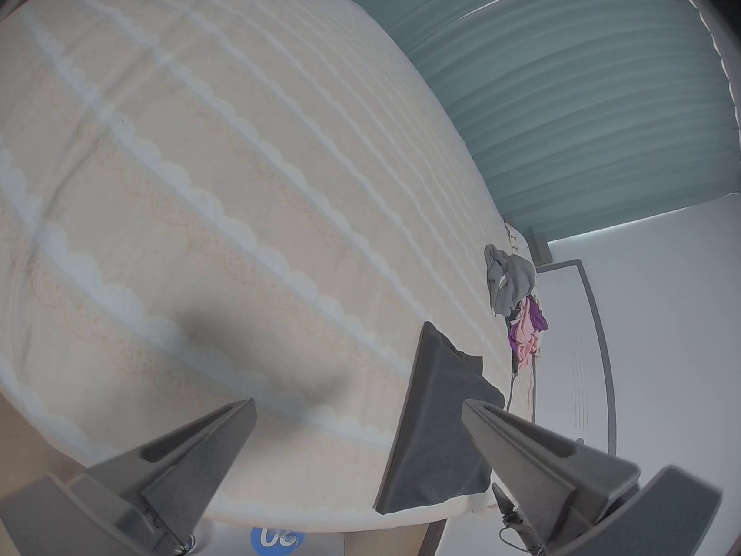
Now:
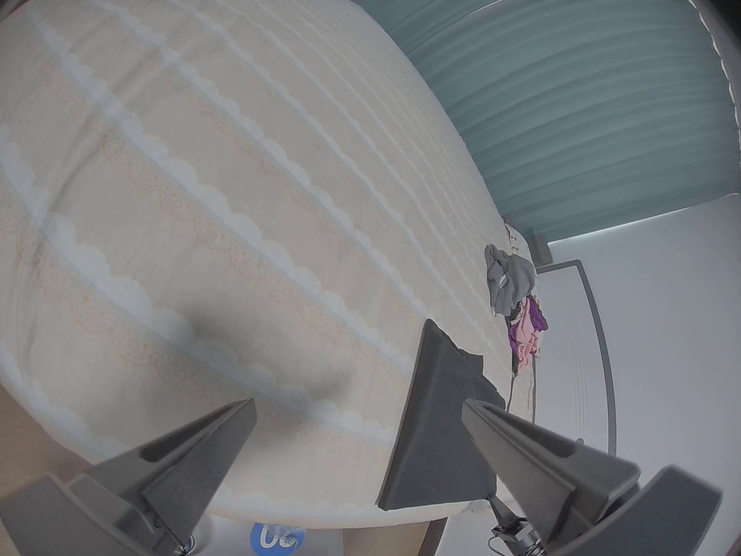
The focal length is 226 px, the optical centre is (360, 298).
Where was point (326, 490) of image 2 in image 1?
[323, 495]
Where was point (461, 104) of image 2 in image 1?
[461, 103]
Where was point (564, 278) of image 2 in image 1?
[564, 277]
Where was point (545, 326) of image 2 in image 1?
[545, 326]
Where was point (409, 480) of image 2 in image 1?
[407, 483]
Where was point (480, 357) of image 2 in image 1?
[479, 359]
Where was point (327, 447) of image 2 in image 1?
[324, 452]
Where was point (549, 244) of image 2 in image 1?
[548, 243]
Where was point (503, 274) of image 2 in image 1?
[503, 274]
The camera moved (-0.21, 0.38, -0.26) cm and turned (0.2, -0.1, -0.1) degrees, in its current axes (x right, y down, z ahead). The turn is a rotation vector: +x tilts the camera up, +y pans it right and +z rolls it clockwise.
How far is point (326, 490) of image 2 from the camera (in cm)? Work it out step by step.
In image 1: (323, 495)
Lens distortion: too large to triangulate
Depth ≈ 13.9 cm
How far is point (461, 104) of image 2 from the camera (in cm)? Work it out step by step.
In image 1: (461, 103)
Lens distortion: too large to triangulate
Depth ≈ 105.4 cm
